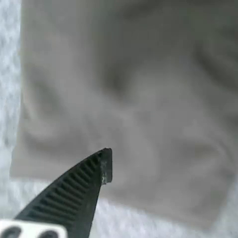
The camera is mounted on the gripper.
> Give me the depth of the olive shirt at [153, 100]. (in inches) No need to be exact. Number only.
6
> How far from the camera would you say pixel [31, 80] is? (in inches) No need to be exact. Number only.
7
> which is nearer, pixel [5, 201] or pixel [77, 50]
pixel [77, 50]
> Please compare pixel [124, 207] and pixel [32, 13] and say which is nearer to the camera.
pixel [32, 13]
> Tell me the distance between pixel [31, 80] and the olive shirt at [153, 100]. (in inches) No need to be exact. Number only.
4
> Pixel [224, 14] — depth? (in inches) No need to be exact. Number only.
5
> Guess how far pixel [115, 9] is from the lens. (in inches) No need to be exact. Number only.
6
